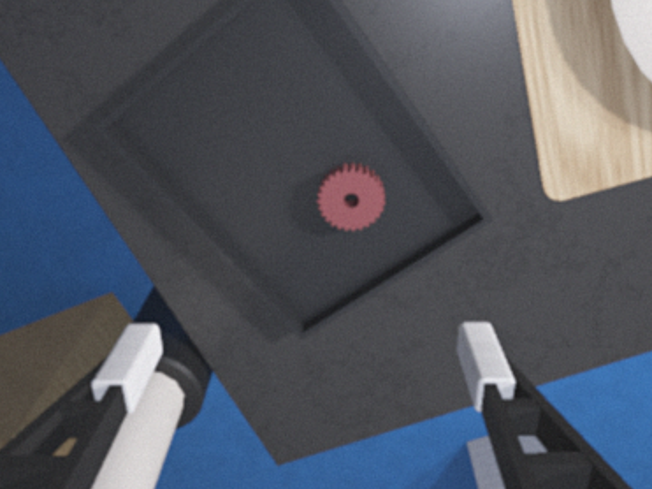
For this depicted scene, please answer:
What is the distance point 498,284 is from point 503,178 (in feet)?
0.306

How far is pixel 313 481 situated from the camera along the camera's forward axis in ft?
5.242

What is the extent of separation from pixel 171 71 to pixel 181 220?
0.118 metres

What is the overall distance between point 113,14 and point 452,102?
23.4cm

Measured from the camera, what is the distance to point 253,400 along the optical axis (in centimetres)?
51.7

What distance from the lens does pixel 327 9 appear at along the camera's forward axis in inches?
13.90

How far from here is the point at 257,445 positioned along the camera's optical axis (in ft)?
5.042

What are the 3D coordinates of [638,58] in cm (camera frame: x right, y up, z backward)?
(20.1, 11.9, -34.3)

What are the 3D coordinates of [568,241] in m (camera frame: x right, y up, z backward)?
(0.193, 0.002, -0.430)

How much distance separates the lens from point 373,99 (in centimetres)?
37.9

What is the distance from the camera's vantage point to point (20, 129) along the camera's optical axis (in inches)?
44.58

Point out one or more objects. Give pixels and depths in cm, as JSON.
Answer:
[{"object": "gear", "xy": [355, 185], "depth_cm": 39.5}]

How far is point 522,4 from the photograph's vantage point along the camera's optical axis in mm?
349

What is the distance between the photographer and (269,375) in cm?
50.3
